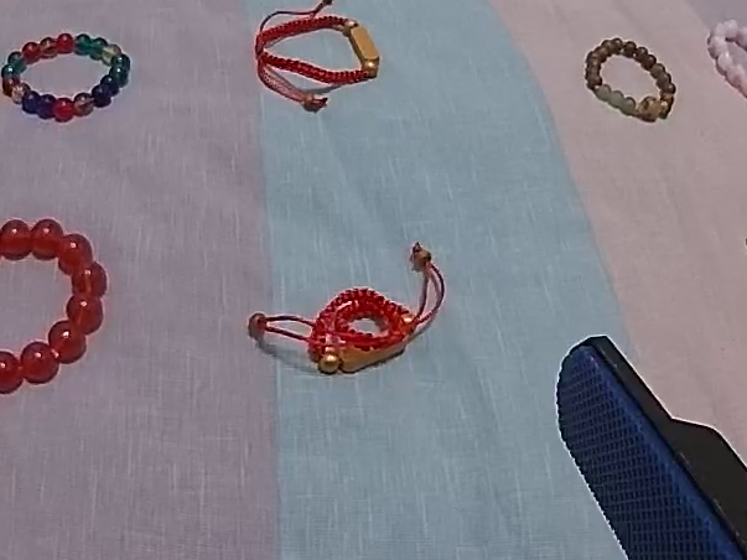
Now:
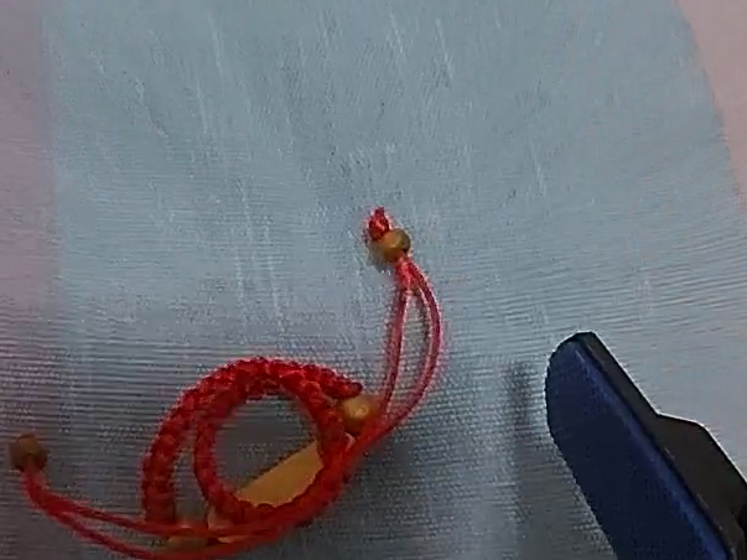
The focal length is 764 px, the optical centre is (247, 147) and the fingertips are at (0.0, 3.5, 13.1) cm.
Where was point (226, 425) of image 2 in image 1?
[346, 317]
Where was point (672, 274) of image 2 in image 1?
[560, 285]
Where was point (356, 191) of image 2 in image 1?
[405, 239]
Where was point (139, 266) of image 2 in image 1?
[305, 260]
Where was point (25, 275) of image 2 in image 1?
[254, 258]
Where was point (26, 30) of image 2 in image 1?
[254, 160]
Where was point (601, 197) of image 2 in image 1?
[523, 251]
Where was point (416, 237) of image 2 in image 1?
[434, 257]
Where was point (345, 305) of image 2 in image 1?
[399, 283]
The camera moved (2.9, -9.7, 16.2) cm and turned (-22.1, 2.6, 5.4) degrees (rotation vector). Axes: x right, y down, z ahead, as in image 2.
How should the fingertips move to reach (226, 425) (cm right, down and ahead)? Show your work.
Same point in image 1: (346, 317)
Lens distortion: small
With the camera's turn undone = (346, 317) rotated by (22.1, -2.6, -5.4) degrees = (311, 10)
Shift in y = 10 - 425 = -415 px
Pixels from centre = 10 - 147 = -137 px
Depth = (focal length * move down - pixels from centre * move ahead) / shift = (764 * (-9.7) - (-137) * 16.2) / (-415) = (-7410.8 - (-2219.4)) / (-415) = -5191.4 / (-415) = 12.5 cm
Right of the camera ~ -0.4 cm
Down from the camera ~ 4.8 cm
From the fingertips = (right, down, depth) - fingertips = (-0.4, 4.8, 12.5) - (0.0, 3.5, 13.1) = (-0.4, 1.3, -0.6) cm
Between the fingers? maybe
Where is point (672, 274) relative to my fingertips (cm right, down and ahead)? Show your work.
Same point in image 1: (560, 285)
Lens distortion: significant, but it mostly cancels in the depth
With the camera's turn undone = (560, 285) rotated by (22.1, -2.6, -5.4) degrees = (521, -42)
Shift in y = -42 - 274 = -316 px
Pixels from centre = -42 - 147 = -189 px
Depth = (focal length * move down - pixels from centre * move ahead) / shift = (764 * (-9.7) - (-189) * 16.2) / (-316) = (-7410.8 - (-3061.8)) / (-316) = -4349 / (-316) = 13.8 cm
Right of the camera ~ 8.7 cm
Down from the camera ~ 2.6 cm
From the fingertips = (right, down, depth) - fingertips = (8.7, 2.6, 13.8) - (0.0, 3.5, 13.1) = (8.7, -0.9, 0.7) cm
Between the fingers? no
